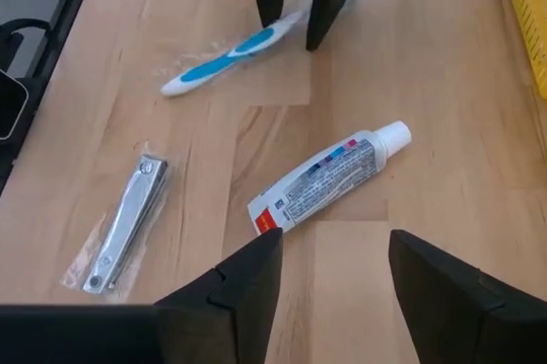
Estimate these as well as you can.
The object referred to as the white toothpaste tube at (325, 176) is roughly 4 inches long.
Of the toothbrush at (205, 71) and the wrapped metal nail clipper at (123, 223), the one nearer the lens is the wrapped metal nail clipper.
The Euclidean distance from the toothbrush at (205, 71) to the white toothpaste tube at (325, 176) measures 5 inches.
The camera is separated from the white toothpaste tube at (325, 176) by 7 inches.
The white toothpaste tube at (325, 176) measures 1 inch across.
